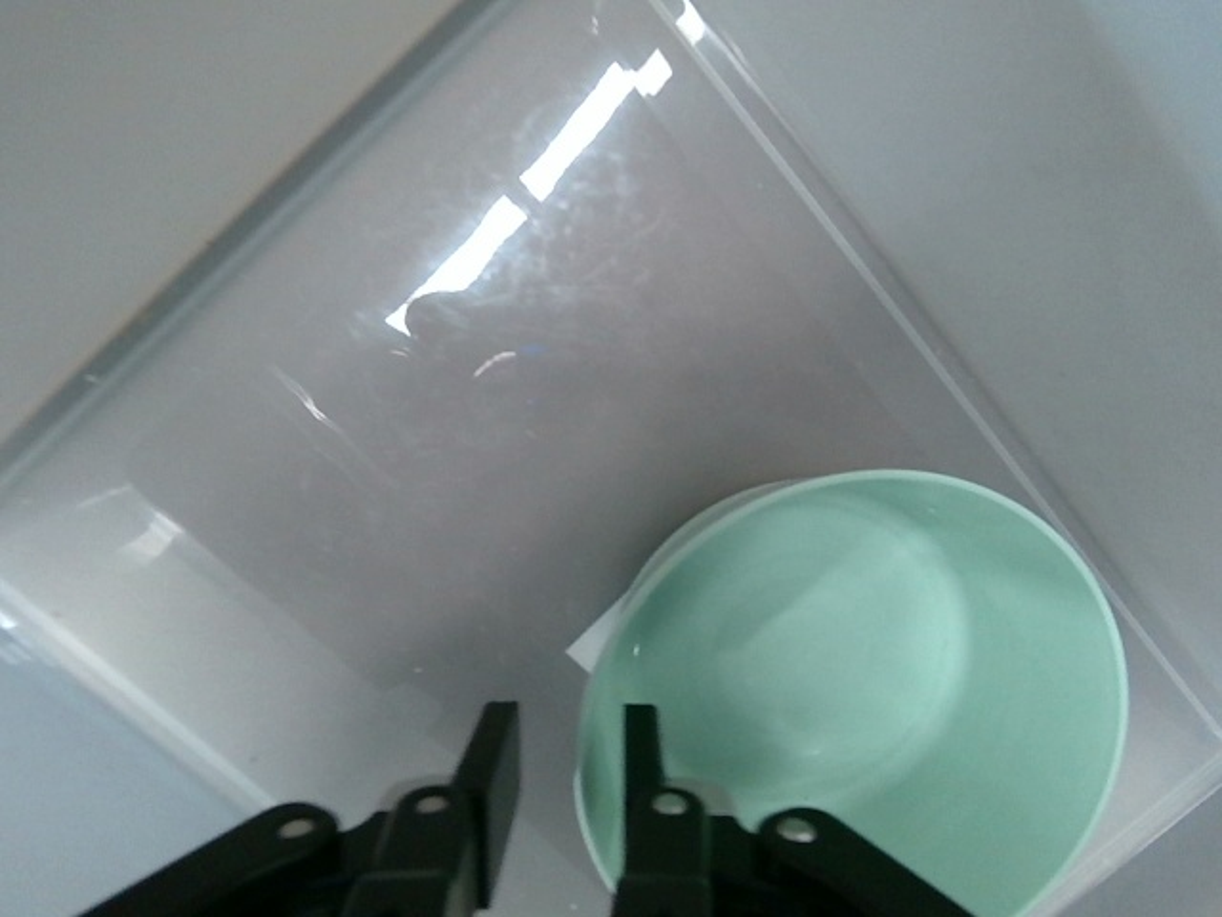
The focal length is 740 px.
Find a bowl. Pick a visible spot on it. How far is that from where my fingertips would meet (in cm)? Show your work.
Where the fingertips would meet: at (570, 746), depth ≈ 16.4 cm
Bowl: at (896, 669), depth ≈ 20.3 cm
Forward = object depth - fingertip depth = 20.3 - 16.4 = 3.9 cm
Right of the fingertips ≈ 8.7 cm
Down from the fingertips ≈ -0.6 cm
Total distance = √(forward² + right² + down²) = √(3.9² + 8.7² + (-0.6)²) = 9.6 cm
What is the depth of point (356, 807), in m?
0.20
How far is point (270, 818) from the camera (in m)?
0.11
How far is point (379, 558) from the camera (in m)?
0.18
